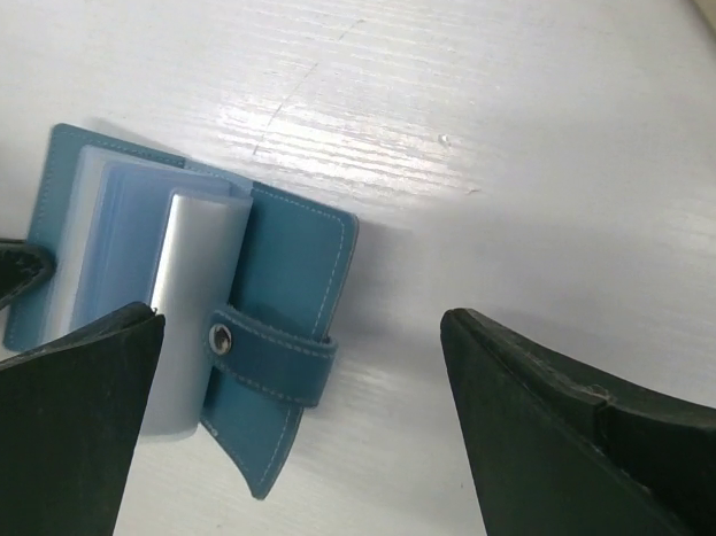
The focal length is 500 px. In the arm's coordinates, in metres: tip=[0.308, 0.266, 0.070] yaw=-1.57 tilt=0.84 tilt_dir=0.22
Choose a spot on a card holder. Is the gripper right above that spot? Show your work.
Card holder: pixel (255, 335)
Going straight down, the gripper lands at: (324, 302)
Offset right in the image ≈ -0.020 m
Offset up in the image ≈ -0.010 m
Image right, in the arm's axes = (cos(yaw), sin(yaw)) = (cos(-1.57), sin(-1.57)) = (0.001, -1.000)
Image up, in the arm's axes = (-sin(yaw), cos(yaw)) = (1.000, 0.001)
Move = offset right × image right + offset up × image up = -0.020 × (0.001, -1.000) + (-0.010) × (1.000, 0.001) = (-0.010, 0.020) m
Goal = tip + move = (0.308, 0.266) + (-0.010, 0.020) = (0.298, 0.286) m
Distance to move = √((-0.010)² + 0.020²) = 0.022 m
Lined up (within 0.02 m)? 0.022 ≥ 0.02, so no
